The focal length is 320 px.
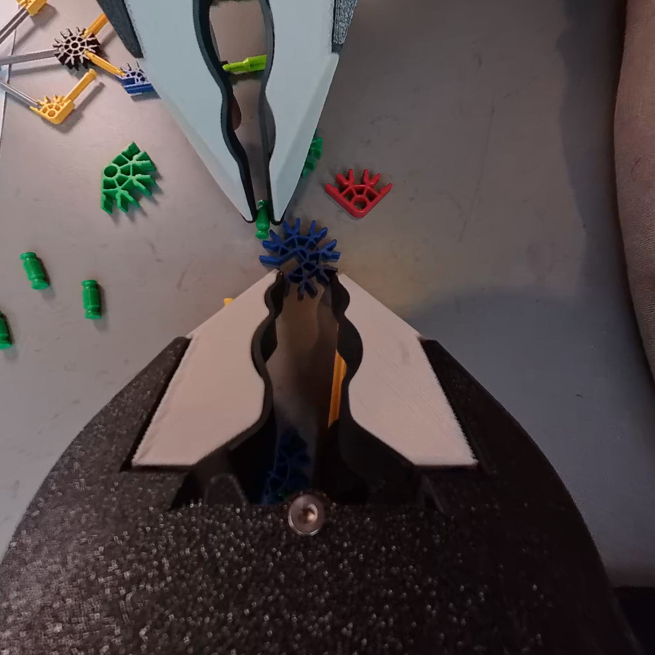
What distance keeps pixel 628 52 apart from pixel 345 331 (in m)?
0.213

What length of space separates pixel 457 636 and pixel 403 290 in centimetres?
12.9

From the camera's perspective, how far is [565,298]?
0.162 metres

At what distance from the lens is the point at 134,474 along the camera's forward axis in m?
0.061

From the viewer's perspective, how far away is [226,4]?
0.562 feet

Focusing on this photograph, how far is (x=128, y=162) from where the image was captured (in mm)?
148

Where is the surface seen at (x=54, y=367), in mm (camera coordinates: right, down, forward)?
(-123, 17, 139)

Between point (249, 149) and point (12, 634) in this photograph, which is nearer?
point (12, 634)

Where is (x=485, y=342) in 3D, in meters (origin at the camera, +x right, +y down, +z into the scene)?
(0.073, 0.006, 0.156)

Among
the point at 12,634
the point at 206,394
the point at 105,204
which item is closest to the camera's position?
the point at 12,634

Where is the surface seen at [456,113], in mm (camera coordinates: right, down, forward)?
(69, -117, 172)

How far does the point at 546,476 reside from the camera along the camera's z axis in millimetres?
66

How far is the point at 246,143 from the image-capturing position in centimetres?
16.1

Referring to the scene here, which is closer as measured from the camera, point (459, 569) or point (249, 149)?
point (459, 569)

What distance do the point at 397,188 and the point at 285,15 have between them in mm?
90

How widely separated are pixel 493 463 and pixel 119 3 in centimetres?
15.3

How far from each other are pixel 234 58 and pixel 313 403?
189 millimetres

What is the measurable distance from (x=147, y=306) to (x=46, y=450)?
73 mm

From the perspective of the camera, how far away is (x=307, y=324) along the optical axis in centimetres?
15.1

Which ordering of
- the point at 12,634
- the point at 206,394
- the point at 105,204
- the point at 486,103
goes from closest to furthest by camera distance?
the point at 12,634 < the point at 206,394 < the point at 105,204 < the point at 486,103

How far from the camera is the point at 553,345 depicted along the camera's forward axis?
0.159 meters

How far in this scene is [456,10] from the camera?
7.15 inches
